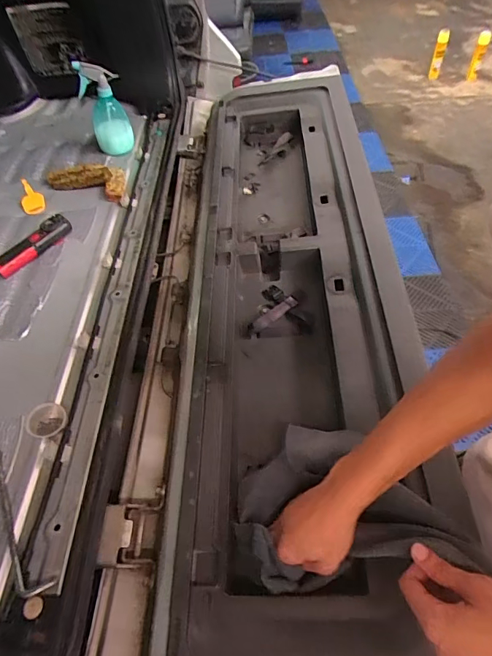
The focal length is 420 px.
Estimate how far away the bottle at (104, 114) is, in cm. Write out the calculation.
Edge pixels: (91, 63), (117, 156)
Physical span ≈ 22.1 cm
Apparent span = √((117 − 91)² + (156 − 63)²) = 97 px
Depth = focal length × physical span ÷ apparent span = 420 × 22.1 ÷ 97 = 95.7 cm
